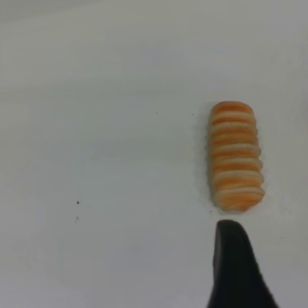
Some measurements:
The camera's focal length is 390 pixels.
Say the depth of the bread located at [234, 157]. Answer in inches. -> 18.7 in
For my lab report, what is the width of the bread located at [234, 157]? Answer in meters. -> 0.065 m
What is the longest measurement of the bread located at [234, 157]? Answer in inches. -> 5.7 in
